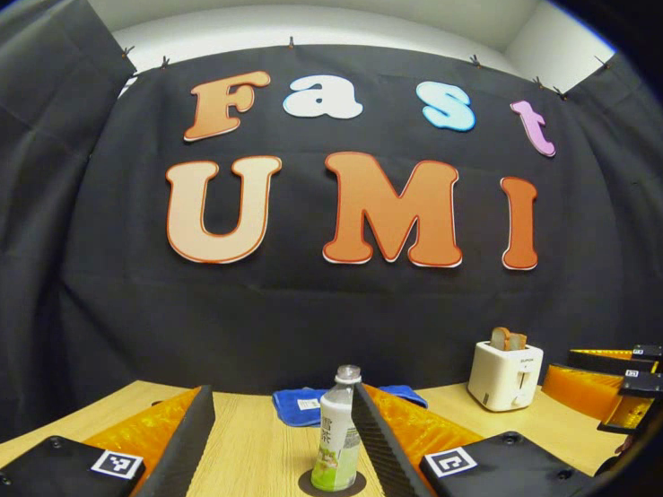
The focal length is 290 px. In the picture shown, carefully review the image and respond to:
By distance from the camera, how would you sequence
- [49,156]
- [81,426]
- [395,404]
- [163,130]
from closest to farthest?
[395,404] → [81,426] → [49,156] → [163,130]

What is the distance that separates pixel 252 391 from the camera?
638mm

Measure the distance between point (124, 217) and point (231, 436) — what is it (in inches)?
26.59

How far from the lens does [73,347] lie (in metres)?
0.509

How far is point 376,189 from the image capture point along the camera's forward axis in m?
0.709

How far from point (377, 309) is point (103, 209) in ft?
2.662

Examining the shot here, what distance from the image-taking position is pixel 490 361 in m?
0.589

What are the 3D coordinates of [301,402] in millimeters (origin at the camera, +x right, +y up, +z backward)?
(-54, -397, -567)

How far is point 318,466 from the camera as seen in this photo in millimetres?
281

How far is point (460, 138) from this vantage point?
791mm

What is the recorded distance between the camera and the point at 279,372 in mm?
650

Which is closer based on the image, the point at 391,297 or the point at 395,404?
the point at 395,404

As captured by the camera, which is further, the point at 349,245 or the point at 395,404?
the point at 349,245

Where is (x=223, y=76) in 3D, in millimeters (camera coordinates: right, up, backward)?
(-343, 711, -802)

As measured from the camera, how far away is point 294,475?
0.311 meters

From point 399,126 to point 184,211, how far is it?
0.667m

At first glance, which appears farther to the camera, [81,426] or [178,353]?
[178,353]

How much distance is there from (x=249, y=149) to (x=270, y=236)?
0.289m

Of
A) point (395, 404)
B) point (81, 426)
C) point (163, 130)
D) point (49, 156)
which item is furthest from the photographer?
point (163, 130)

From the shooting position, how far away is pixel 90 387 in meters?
0.525

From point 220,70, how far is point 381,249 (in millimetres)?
916

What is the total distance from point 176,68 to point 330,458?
1387 mm

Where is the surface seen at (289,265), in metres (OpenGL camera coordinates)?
(-0.098, -0.046, -0.661)
